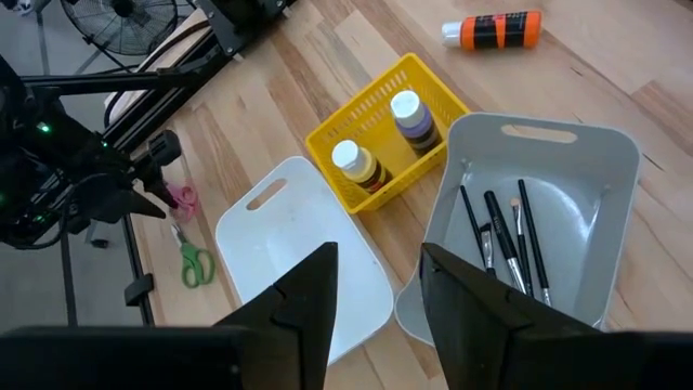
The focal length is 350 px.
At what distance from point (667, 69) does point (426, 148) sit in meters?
0.228

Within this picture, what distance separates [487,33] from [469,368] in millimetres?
391

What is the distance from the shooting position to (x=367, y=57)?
0.472 m

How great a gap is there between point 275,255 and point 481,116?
28.7 centimetres

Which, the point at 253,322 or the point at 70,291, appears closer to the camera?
the point at 253,322

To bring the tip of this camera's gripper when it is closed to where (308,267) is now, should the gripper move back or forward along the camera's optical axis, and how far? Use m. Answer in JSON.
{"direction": "back", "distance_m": 0.023}

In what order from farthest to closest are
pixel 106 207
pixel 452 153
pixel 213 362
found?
pixel 106 207 → pixel 452 153 → pixel 213 362

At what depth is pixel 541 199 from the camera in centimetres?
33.5

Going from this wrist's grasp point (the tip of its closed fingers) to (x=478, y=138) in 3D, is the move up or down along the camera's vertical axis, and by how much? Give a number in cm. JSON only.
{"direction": "up", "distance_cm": 7.3}

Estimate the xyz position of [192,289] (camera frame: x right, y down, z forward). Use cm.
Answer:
(-21.7, 13.0, 49.3)

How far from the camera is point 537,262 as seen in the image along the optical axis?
1.044ft

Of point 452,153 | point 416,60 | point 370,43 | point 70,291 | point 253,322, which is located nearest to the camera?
point 253,322

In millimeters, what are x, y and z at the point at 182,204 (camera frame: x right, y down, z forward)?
(-254, 11, 544)

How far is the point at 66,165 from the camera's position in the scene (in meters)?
0.404

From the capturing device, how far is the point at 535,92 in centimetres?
36.7

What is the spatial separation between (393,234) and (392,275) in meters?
0.045

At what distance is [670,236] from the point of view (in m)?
0.291

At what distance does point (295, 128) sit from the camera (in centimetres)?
49.2

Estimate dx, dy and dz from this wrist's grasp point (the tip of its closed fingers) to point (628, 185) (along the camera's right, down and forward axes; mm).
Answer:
(193, -27, 144)

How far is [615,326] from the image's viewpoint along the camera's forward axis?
290 mm

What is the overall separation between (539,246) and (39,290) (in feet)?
9.188

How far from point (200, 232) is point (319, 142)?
0.240 m

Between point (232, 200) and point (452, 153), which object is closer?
point (452, 153)

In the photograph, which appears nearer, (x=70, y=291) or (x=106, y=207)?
(x=106, y=207)

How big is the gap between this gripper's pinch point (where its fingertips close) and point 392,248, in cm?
28.4

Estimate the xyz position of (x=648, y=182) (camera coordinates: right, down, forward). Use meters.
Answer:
(0.264, -0.013, 0.307)

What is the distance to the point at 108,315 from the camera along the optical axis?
5.970ft
